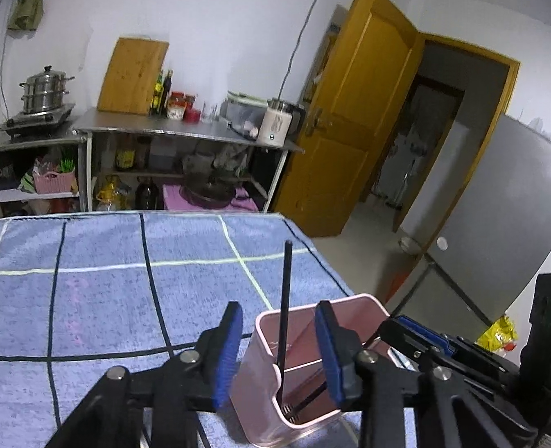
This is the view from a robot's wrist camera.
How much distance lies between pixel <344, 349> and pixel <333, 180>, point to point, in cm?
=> Approximately 178.6 cm
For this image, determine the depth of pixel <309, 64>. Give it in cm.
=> Approximately 150.7 cm
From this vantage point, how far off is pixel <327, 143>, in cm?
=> Approximately 154.2 cm
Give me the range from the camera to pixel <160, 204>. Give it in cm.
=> Approximately 138.1 cm
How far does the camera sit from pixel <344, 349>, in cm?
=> Approximately 7.9 cm
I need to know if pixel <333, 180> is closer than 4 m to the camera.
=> Yes
